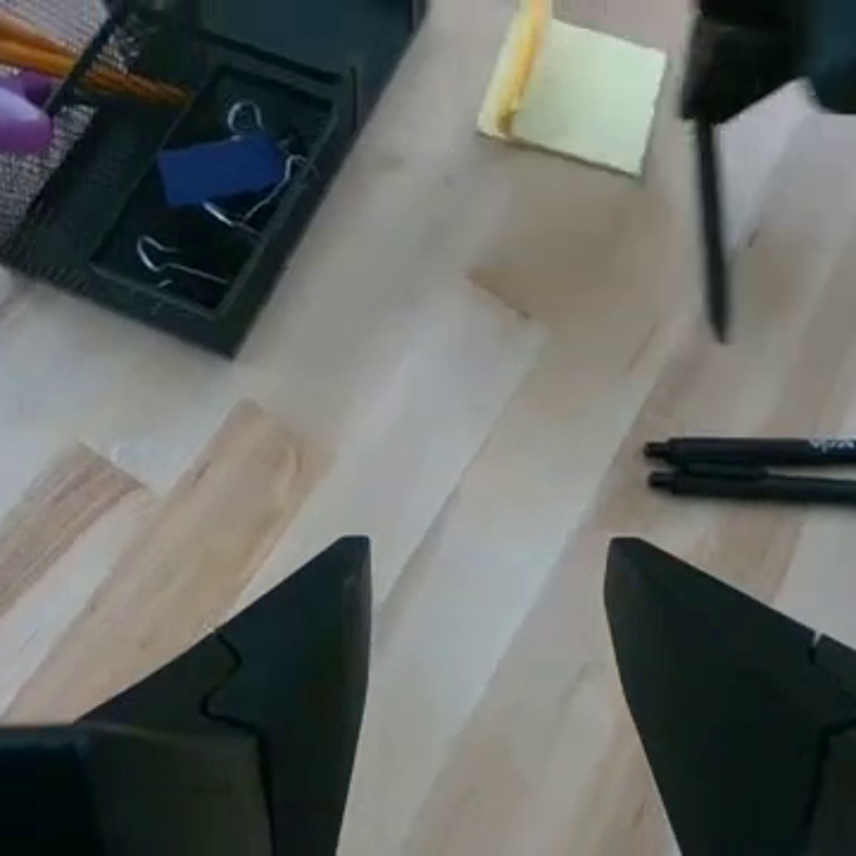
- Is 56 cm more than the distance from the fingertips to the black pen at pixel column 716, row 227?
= Yes.
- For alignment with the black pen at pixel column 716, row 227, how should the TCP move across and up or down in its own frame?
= Right by 12.0 cm, up by 2.6 cm.
